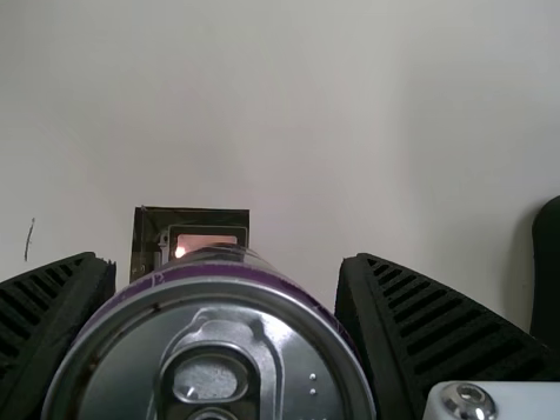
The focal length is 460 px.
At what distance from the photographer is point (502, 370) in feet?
0.262

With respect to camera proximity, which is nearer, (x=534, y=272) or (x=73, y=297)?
(x=73, y=297)

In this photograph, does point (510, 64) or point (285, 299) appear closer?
point (285, 299)

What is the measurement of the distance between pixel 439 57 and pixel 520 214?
0.290ft

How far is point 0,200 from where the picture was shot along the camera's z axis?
0.232 m

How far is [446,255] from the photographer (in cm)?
22.8

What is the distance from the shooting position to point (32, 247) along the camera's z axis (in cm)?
23.0

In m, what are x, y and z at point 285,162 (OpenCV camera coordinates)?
(0.002, -0.023, 0.233)

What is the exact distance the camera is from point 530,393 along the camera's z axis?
2.73 inches

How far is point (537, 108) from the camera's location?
23.4 centimetres

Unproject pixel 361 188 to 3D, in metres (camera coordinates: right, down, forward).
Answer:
(0.040, -0.010, 0.231)

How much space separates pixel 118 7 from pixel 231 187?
0.113 meters

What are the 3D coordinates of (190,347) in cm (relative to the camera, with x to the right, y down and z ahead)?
(-1.6, 2.5, 8.1)

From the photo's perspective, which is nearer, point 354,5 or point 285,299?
point 285,299

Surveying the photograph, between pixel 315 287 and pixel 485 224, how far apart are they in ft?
0.292

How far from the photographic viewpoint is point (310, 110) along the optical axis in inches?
9.24

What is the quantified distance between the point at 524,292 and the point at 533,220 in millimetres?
35

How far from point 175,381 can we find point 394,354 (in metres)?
0.041

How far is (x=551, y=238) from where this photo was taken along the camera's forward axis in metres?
0.213

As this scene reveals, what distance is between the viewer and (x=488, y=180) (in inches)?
9.11

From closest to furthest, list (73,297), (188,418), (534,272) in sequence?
(188,418)
(73,297)
(534,272)

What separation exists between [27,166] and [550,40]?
274mm

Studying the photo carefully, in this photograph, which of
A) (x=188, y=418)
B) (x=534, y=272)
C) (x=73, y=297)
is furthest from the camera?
(x=534, y=272)
